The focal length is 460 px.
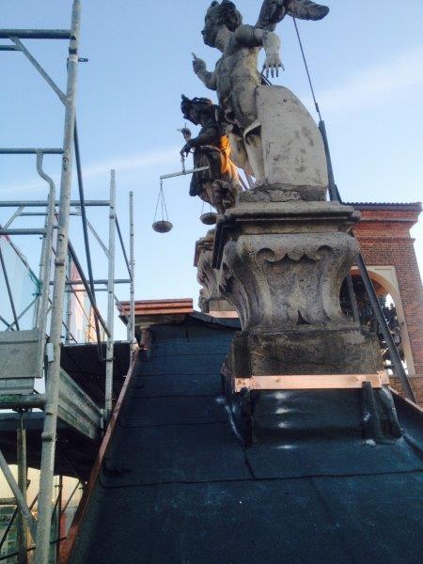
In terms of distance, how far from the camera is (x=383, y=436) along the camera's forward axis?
2.73 metres

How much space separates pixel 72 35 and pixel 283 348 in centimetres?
214

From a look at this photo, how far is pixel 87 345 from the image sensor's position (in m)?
4.62

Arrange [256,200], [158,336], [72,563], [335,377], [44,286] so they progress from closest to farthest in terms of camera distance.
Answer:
[72,563], [44,286], [335,377], [256,200], [158,336]

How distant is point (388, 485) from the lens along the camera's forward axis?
7.55 feet

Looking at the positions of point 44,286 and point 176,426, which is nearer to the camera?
point 44,286

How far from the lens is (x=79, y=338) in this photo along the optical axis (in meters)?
10.8

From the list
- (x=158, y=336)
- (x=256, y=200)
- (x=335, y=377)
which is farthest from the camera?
(x=158, y=336)

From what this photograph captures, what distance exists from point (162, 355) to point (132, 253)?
1.81m

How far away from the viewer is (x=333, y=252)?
320 cm

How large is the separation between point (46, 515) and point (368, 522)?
135 cm

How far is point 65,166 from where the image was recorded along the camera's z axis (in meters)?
2.15

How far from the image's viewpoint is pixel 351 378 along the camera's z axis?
2803 millimetres

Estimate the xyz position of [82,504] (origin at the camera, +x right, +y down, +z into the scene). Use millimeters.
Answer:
(-557, 959, 1975)

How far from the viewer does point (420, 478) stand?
2.38 metres

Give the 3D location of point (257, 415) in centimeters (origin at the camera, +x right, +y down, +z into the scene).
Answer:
(27, 80, 272)

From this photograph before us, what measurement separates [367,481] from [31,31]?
9.72ft

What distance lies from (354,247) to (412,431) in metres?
1.27

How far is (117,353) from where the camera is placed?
16.1 feet

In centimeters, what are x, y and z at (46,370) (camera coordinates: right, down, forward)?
(-68, 37, 189)

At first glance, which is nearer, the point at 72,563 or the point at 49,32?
the point at 72,563

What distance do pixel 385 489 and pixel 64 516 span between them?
11.5 metres
